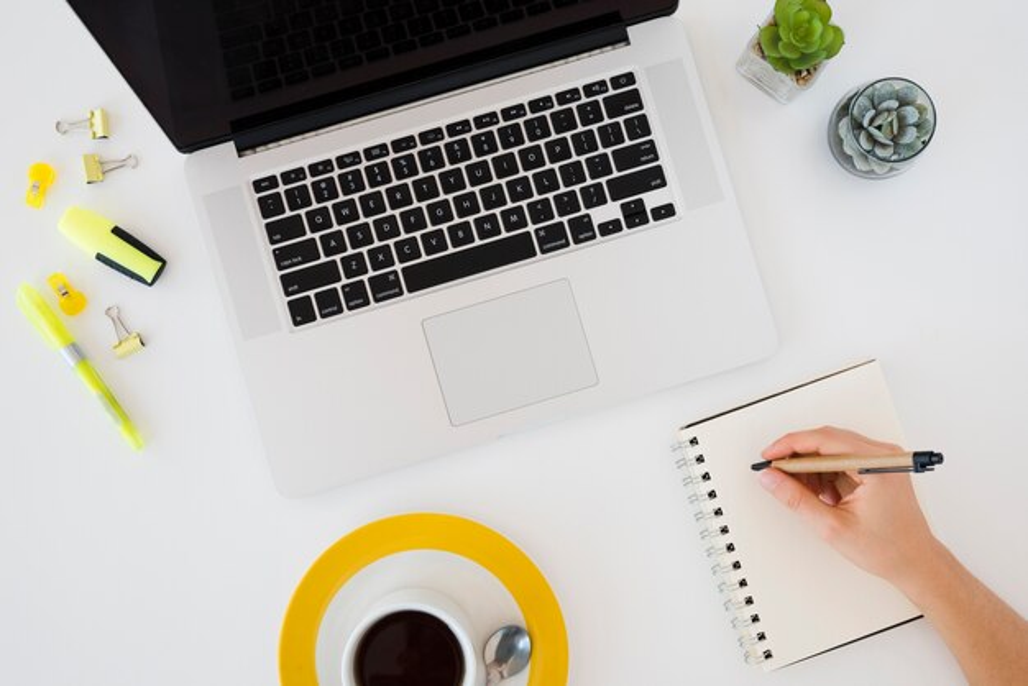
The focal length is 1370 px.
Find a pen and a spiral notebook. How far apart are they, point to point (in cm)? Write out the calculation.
Pen: pixel (856, 463), depth ~ 86.8 cm
Spiral notebook: pixel (772, 539), depth ~ 95.7 cm
Gap in the image plane ~ 7.1 cm
Depth gap = 95.7 - 86.8 = 8.9 cm
Straight-line distance = sqrt(gap in the image plane**2 + depth gap**2) = sqrt(7.1**2 + 8.9**2) = 11.4 cm
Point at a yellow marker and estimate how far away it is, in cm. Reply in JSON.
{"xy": [74, 358], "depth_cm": 98.1}
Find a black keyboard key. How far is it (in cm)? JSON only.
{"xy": [468, 261], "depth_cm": 95.6}
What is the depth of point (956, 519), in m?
0.974
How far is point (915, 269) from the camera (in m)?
0.986
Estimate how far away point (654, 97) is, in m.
0.960
